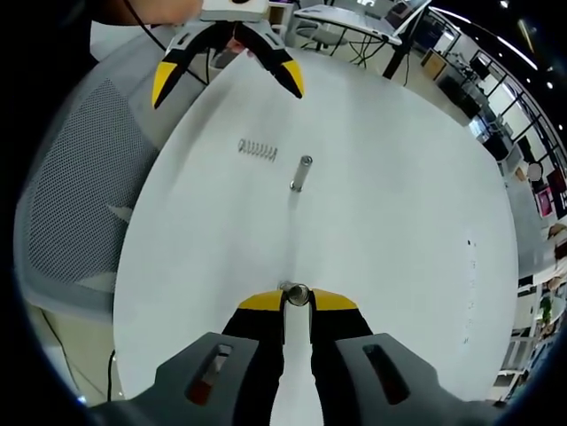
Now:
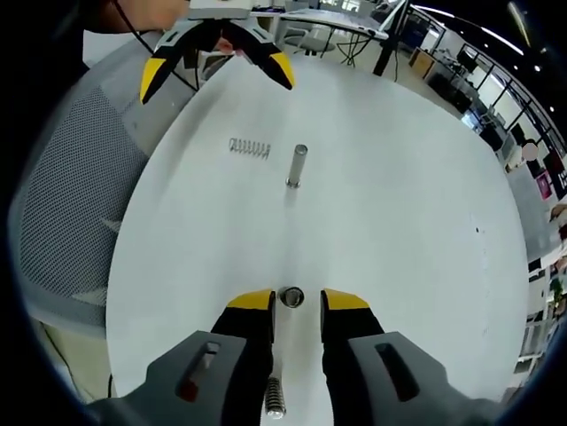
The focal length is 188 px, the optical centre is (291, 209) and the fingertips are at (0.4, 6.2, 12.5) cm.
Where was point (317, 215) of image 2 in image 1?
[317, 219]
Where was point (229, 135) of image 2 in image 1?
[237, 135]
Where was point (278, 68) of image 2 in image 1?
[289, 77]
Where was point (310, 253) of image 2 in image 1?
[308, 255]
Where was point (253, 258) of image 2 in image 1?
[257, 257]
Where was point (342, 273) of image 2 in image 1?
[336, 275]
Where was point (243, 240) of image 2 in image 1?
[248, 240]
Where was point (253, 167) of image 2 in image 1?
[260, 169]
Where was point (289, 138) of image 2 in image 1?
[295, 143]
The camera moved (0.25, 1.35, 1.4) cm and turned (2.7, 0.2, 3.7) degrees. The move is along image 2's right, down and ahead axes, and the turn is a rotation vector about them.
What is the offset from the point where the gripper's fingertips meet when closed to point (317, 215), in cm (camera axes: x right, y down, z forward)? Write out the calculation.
Same point in image 1: (317, 219)
Lens distortion: small
Corrected for the turn = (317, 219) rotated by (-2.7, -0.2, -3.7) degrees = (317, 226)
Disparity in y = 226 − 215 = 11 px
Pixels from centre = 226 − 209 = 17 px
Depth = (focal length × move down − pixels from centre × move ahead) ÷ disparity = (188 × 1.35 − 17 × 1.4) ÷ 11 = (253.8 − 23.8) ÷ 11 = 230 ÷ 11 = 20.9 cm
Right of the camera = (x − centre x) × depth ÷ focal length = (317 − 291) × 20.9 ÷ 188 = 2.9 cm
Down from the camera = (y − centre y) × depth ÷ focal length = (215 − 209) × 20.9 ÷ 188 = 0.7 cm
Offset = (right, down, depth) − fingertips = (2.9, 0.7, 20.9) − (0.4, 6.2, 12.5) = (2.5, -5.5, 8.4) cm
Between the fingers? no
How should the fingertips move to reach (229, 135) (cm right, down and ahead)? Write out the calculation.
Same point in image 1: (237, 135)
Lens distortion: small
Corrected for the turn = (237, 135) rotated by (-2.7, -0.2, -3.7) degrees = (233, 149)
Disparity in y = 149 − 135 = 14 px
Pixels from centre = 149 − 209 = -60 px
Depth = (focal length × move down − pixels from centre × move ahead) ÷ disparity = (188 × 1.35 − (-60) × 1.4) ÷ 14 = (253.8 − (-84)) ÷ 14 = 337.8 ÷ 14 = 24.1 cm
Right of the camera ≈ -8.9 cm
Down from the camera ≈ -10.5 cm
Offset = (right, down, depth) − fingertips = (-8.9, -10.5, 24.1) − (0.4, 6.2, 12.5) = (-9.3, -16.7, 11.6) cm
Between the fingers? no
